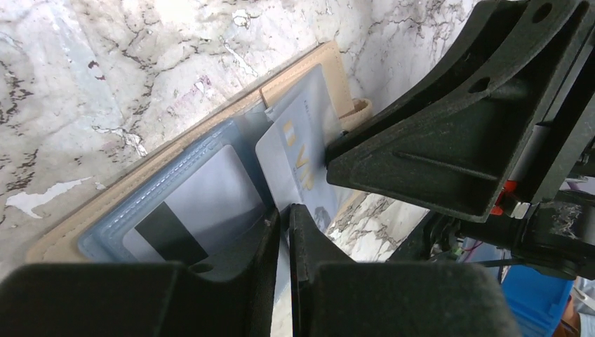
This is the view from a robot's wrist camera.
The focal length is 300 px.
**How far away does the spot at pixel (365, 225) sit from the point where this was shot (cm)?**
23.8cm.

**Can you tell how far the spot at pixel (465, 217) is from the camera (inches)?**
6.0in.

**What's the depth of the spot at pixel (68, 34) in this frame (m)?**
0.090m.

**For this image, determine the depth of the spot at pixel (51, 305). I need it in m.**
0.031m.

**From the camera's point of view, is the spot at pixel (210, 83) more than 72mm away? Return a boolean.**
True

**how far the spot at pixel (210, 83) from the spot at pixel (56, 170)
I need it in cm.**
6.2cm.

